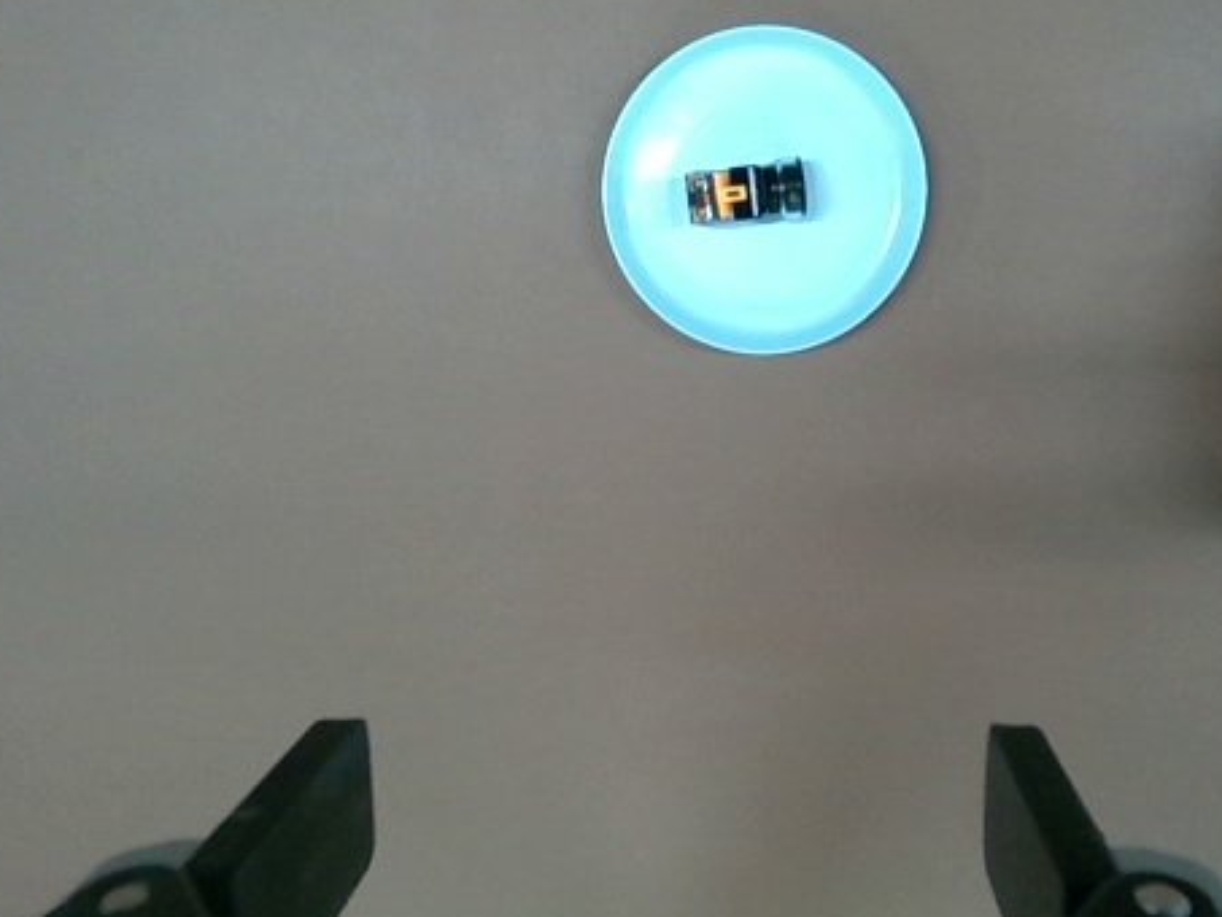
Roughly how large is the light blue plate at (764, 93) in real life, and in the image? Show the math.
True size ≈ 18.6 cm
Edge pixels: (602, 190), (926, 190)
Size in the image = 926 − 602 = 324 px
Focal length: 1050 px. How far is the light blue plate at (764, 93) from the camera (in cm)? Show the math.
Depth = focal length × true size ÷ size in the image = 1050 × 18.6 ÷ 324 = 60.3 cm
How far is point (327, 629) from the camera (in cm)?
66.8
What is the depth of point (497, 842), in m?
0.689
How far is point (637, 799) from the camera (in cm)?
68.1
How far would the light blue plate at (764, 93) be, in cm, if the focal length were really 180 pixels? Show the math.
Depth = focal length × true size ÷ size in the image = 180 × 18.6 ÷ 324 = 10.3 cm
